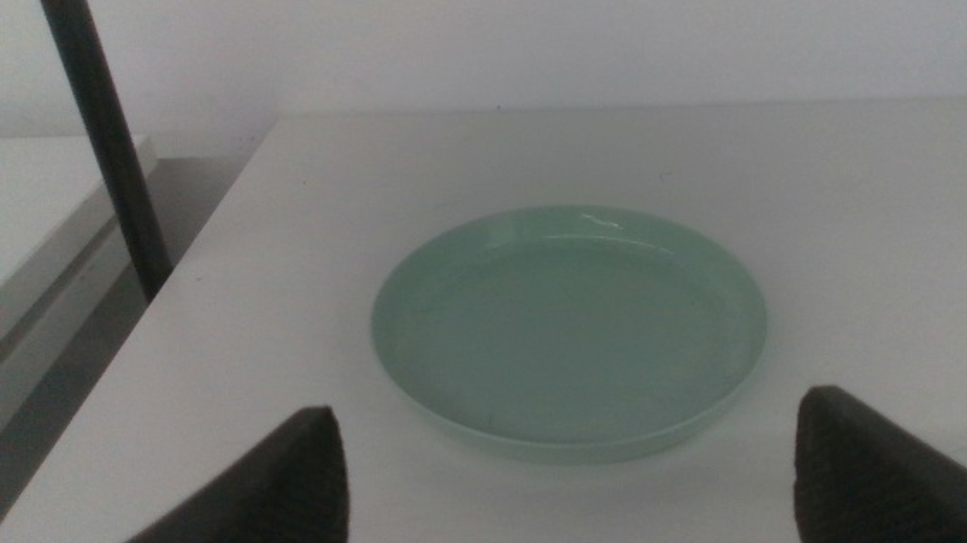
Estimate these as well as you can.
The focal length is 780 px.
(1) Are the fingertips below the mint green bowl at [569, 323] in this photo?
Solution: yes
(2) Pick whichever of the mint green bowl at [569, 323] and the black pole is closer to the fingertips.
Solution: mint green bowl
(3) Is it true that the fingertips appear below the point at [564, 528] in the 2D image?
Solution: no
